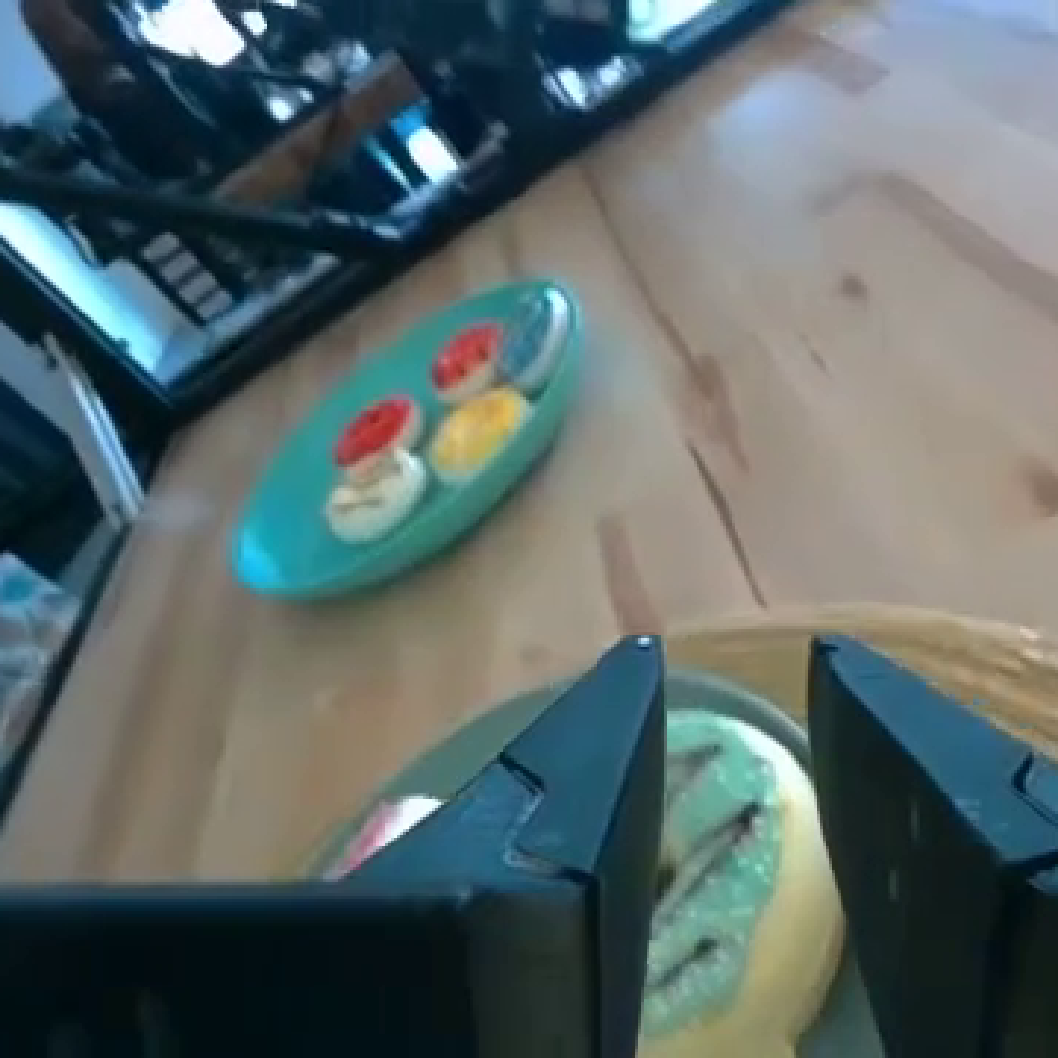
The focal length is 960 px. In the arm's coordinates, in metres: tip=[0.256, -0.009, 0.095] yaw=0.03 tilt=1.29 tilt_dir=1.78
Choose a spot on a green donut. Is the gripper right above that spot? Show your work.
Green donut: at (742, 865)
Where the gripper would land: (1054, 1035)
Error right in the image ≈ -0.040 m
Error up in the image ≈ 0.028 m
Image right, in the arm's axes = (cos(yaw), sin(yaw)) = (cos(0.03), sin(0.03)) = (1.000, 0.030)
Image up, in the arm's axes = (-sin(yaw), cos(yaw)) = (-0.030, 1.000)
Move = error right · image right + error up · image up = -0.040 · (1.000, 0.030) + 0.028 · (-0.030, 1.000) = (-0.041, 0.027) m
Target = tip + move = (0.256, -0.009) + (-0.041, 0.027) = (0.215, 0.018) m
Distance to move = √((-0.041)² + 0.027²) = 0.049 m
Lined up (within 0.02 m)? 0.049 ≥ 0.02, so no
